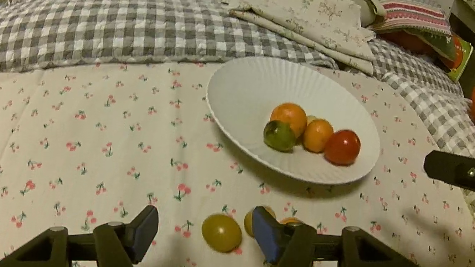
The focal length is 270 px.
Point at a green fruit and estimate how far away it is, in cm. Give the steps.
Pixel: (279, 135)
Endpoints: (276, 149), (283, 122)
Size in the image = sqrt((283 - 276)^2 + (149 - 122)^2) = 28 px
Physical size ≈ 2.8 cm
Distance from the camera = focal length * physical size / size in the image = 270 * 2.8 / 28 = 27.0 cm
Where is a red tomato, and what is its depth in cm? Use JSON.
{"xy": [344, 145], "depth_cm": 23.6}
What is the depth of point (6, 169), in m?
0.222
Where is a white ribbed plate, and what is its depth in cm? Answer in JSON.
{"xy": [245, 90], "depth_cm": 32.1}
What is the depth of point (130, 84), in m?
0.335
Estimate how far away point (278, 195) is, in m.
0.248
